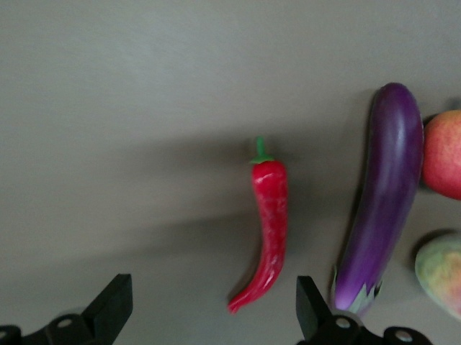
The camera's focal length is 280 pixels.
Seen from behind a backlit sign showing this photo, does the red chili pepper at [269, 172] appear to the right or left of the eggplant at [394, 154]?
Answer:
right
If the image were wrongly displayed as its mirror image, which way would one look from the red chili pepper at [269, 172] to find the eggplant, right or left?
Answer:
left
